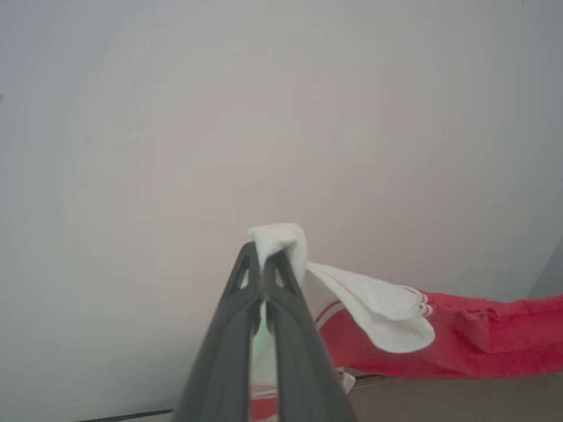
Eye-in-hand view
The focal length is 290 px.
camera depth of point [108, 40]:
26.3 cm
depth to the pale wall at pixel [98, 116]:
29.9 cm
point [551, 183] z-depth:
43.3 cm
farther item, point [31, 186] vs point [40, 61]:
point [31, 186]
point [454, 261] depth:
49.0 cm
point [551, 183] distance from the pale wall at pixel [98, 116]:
61.4 cm
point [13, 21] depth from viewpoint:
24.4 cm
